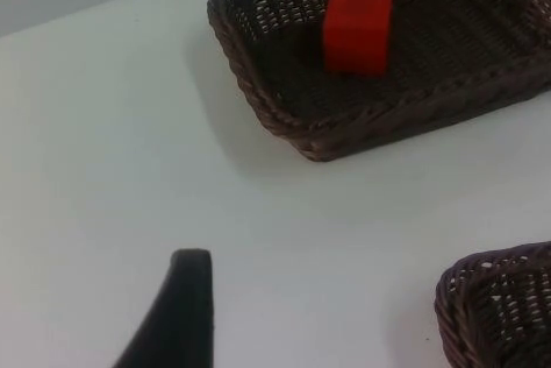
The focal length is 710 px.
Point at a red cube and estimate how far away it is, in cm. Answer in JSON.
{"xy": [356, 29], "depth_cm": 55.3}
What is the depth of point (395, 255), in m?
0.496
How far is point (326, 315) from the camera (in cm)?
47.4
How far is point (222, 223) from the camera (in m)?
0.534
